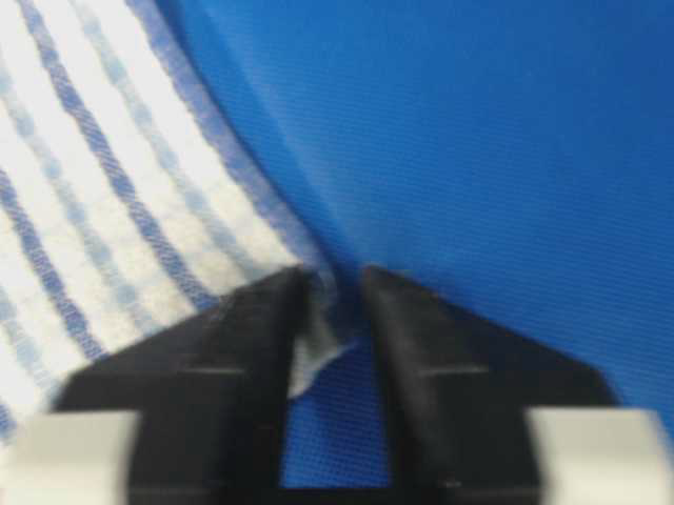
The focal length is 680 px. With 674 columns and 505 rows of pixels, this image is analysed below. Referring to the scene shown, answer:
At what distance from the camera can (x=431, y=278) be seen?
0.538ft

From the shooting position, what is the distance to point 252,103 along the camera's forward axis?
0.174 meters

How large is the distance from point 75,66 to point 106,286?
6.0 cm

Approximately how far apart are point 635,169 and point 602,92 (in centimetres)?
2.1

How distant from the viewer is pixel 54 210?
0.567 feet

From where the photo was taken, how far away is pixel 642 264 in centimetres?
16.2

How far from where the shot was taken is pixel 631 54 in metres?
0.171

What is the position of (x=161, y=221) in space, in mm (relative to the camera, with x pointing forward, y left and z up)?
(172, 43, 10)

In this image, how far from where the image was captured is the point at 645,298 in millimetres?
160

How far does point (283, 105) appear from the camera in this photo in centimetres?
17.4

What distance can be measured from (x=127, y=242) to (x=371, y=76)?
0.074 metres

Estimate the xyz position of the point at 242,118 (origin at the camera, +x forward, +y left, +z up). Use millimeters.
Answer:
(174, 23, 37)

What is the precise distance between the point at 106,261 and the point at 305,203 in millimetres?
52

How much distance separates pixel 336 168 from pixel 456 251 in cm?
3.6

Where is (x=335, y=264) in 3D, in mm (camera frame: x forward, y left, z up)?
(167, -1, -1)

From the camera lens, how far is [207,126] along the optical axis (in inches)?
6.84

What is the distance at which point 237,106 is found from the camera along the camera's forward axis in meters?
0.174

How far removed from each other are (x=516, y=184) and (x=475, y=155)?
12mm
